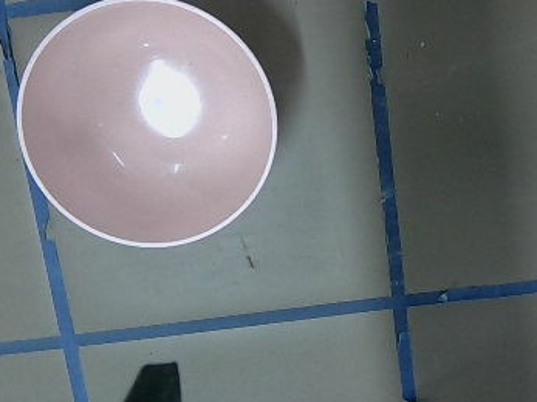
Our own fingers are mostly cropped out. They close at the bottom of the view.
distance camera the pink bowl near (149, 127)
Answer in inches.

18.6 inches.

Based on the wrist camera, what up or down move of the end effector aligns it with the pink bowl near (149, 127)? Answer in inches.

Up: 0.9 inches.

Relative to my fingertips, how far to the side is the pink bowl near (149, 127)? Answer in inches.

Left: 5.1 inches.

